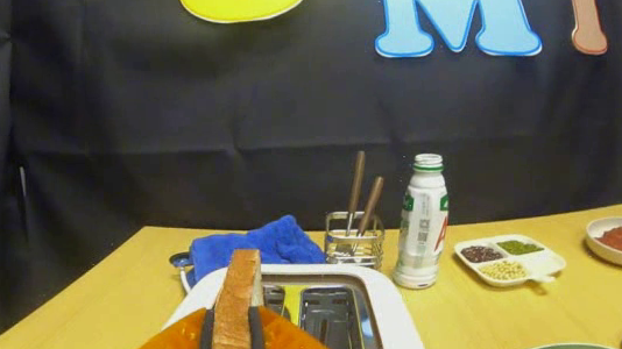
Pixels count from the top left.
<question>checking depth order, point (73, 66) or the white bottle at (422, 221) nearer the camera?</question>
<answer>The white bottle at (422, 221), by the look of it.</answer>
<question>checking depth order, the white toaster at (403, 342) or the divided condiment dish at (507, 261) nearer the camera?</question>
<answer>The white toaster, by the look of it.</answer>
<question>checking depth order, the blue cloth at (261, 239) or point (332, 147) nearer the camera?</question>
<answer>The blue cloth at (261, 239), by the look of it.</answer>
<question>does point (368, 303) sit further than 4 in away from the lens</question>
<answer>yes</answer>
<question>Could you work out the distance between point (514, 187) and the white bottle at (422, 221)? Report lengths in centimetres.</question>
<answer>The distance is about 38.5 cm.</answer>
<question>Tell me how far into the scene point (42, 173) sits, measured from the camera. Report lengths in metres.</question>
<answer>0.731 m.</answer>
